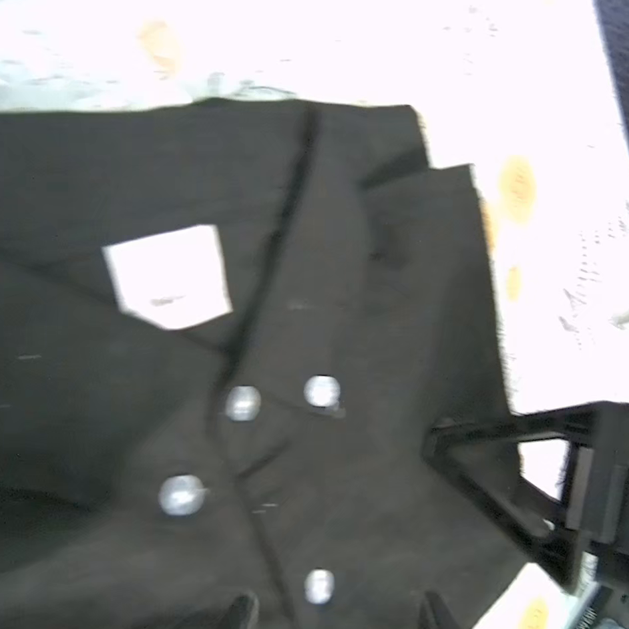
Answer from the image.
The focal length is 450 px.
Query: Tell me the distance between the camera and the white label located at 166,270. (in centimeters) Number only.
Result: 14.7
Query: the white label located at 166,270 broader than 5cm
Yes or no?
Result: no
